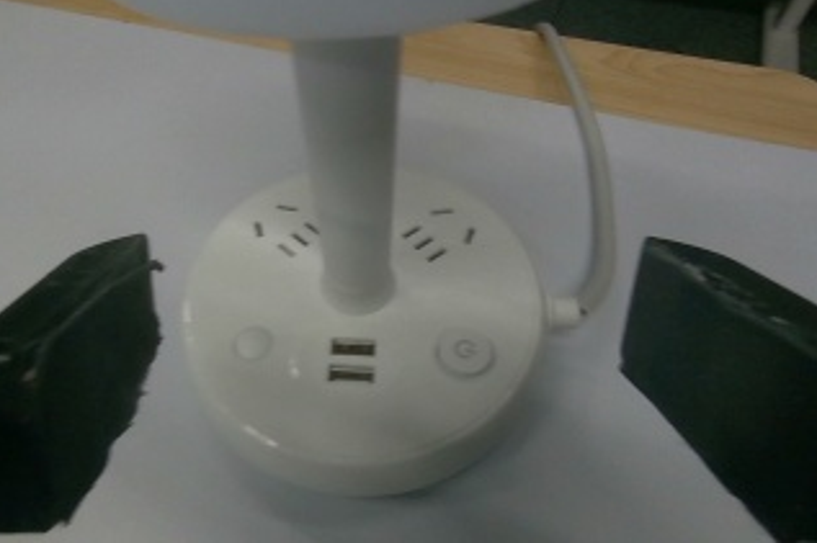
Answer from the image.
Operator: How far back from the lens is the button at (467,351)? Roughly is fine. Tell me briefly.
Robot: Roughly 16 centimeters from the viewpoint.
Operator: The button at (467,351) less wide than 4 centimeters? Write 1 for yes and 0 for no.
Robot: 1
